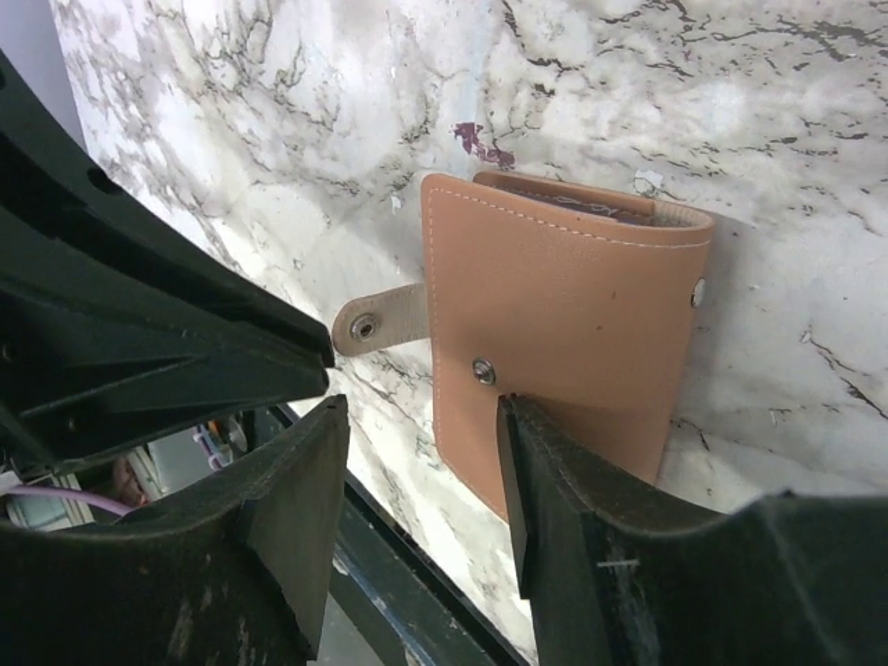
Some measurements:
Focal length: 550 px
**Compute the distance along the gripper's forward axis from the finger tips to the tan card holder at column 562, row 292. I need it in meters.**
0.008

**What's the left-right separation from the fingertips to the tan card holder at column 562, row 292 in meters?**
right 0.032

